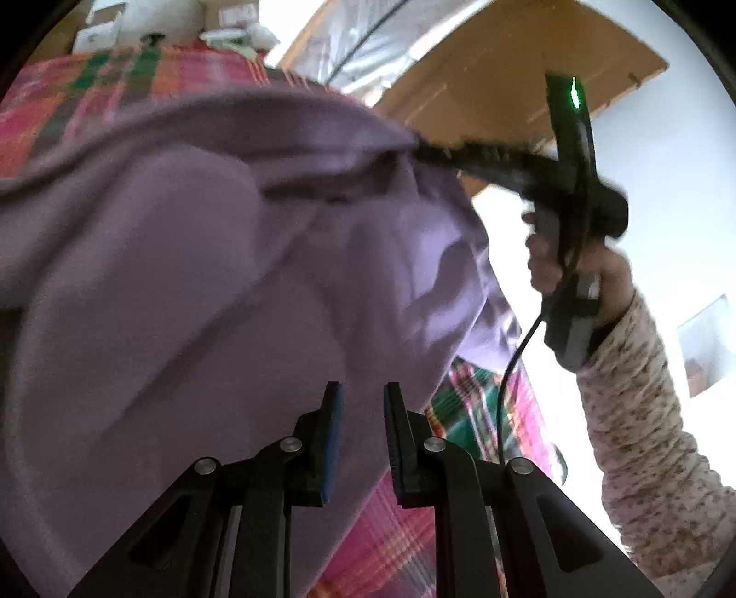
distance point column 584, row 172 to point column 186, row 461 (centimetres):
27.3
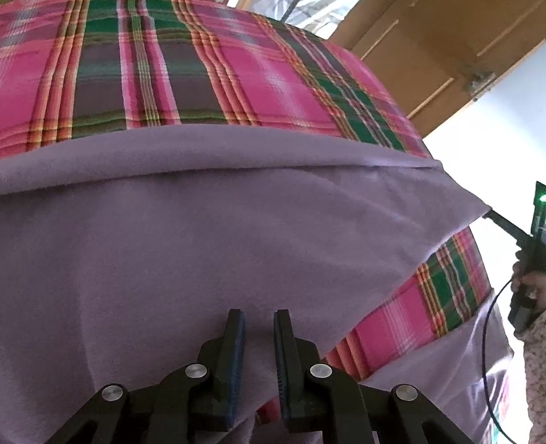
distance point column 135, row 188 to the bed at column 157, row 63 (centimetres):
13.9
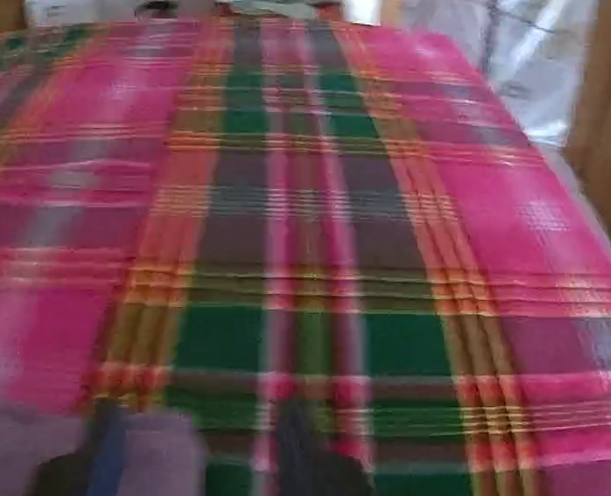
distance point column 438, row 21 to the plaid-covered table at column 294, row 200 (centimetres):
166.1
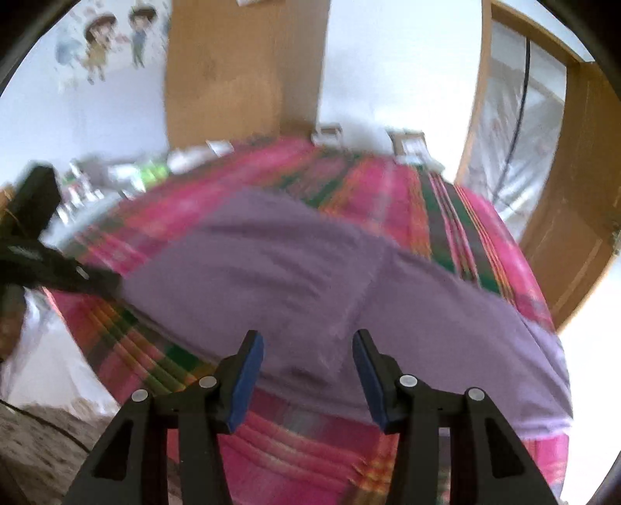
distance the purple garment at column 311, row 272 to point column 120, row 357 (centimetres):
18.4
